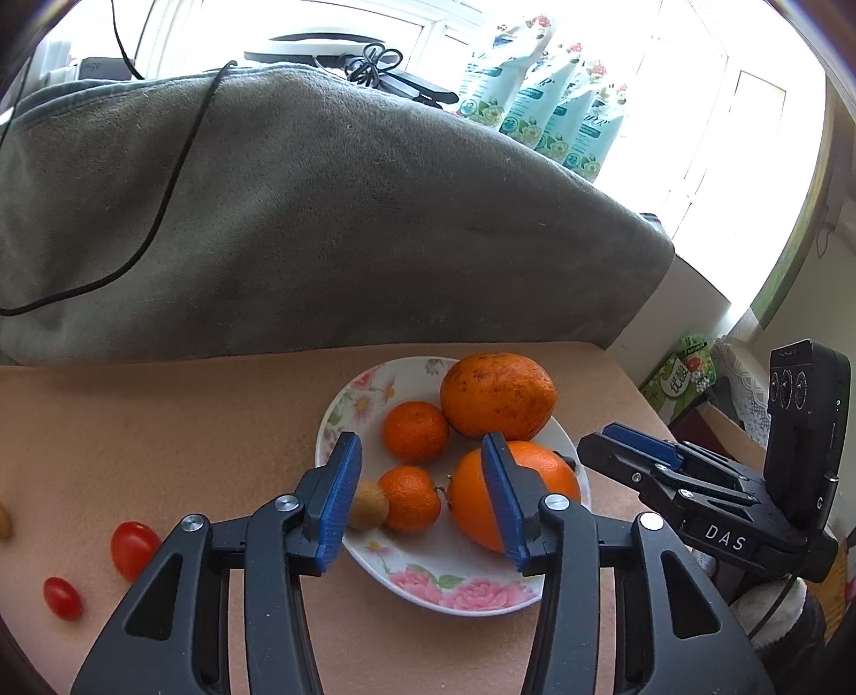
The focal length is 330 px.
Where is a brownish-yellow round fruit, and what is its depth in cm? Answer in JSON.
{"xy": [488, 392], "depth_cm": 17.5}
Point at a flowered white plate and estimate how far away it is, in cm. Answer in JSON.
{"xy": [438, 568], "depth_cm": 14.4}
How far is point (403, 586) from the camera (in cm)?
12.0
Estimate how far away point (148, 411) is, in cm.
15.5
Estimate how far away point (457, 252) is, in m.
0.214
